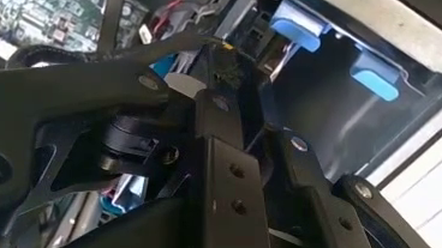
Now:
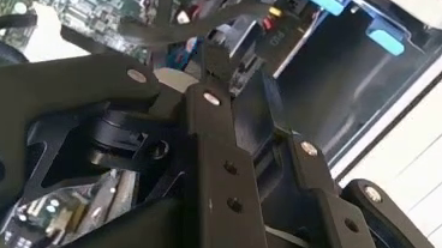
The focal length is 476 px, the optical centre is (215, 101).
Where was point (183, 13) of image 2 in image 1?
[144, 27]
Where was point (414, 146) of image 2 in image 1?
[417, 168]
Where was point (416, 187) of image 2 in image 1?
[417, 211]
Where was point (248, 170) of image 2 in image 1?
on the gripper
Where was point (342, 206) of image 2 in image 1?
on the gripper
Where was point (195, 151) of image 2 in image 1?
on the gripper
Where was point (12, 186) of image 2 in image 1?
on the gripper
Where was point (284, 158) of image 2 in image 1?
on the gripper
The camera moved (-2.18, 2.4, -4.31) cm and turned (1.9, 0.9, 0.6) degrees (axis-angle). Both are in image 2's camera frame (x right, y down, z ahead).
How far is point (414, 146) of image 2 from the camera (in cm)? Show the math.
In image 1: (417, 168)
Lens distortion: small
Without the rotation = (417, 168) rotated by (-1.9, -0.9, -0.6) degrees = (410, 182)
Disparity in y = 182 - 146 = 36 px
Pixels from centre = 182 - 101 = 81 px
Depth = (focal length × move down - pixels from centre × move ahead) / disparity = (476 × 2.4 - 81 × (-4.31)) / 36 = (1142.4 - (-349.11)) / 36 = 1491.51 / 36 = 41.4 cm
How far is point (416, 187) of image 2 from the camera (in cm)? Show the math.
In image 1: (417, 211)
Lens distortion: small
Without the rotation = (417, 211) rotated by (-1.9, -0.9, -0.6) degrees = (411, 225)
Disparity in y = 225 - 187 = 38 px
Pixels from centre = 225 - 101 = 124 px
Depth = (focal length × move down - pixels from centre × move ahead) / disparity = (476 × 2.4 - 124 × (-4.31)) / 38 = (1142.4 - (-534.44)) / 38 = 1676.84 / 38 = 44.1 cm
